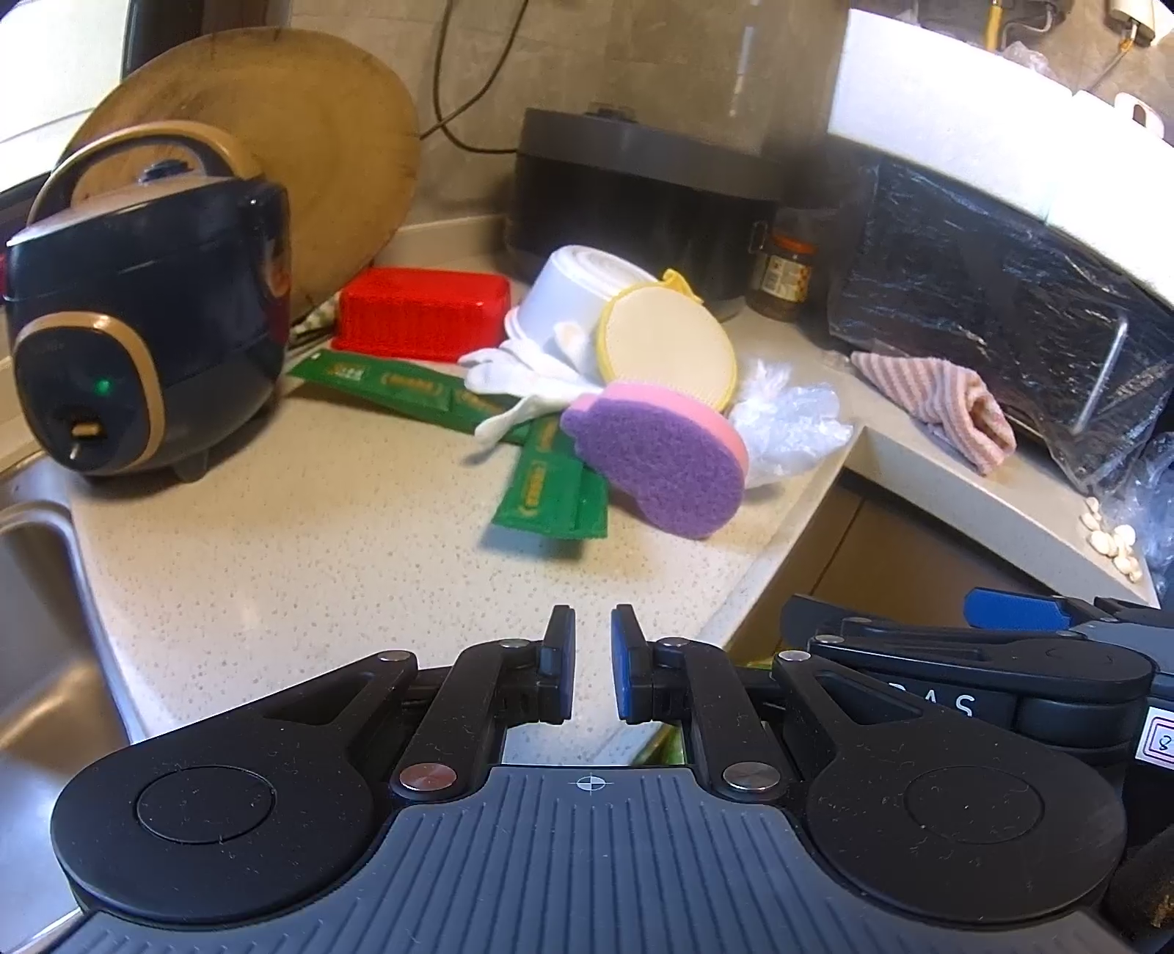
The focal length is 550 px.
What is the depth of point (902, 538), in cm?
51.5
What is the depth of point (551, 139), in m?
0.533
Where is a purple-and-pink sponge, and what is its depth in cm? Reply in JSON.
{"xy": [661, 470], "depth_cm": 30.3}
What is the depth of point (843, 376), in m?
0.589
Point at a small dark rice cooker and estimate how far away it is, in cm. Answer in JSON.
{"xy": [147, 309], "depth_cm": 20.3}
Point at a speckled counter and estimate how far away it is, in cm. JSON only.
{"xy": [331, 573], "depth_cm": 26.2}
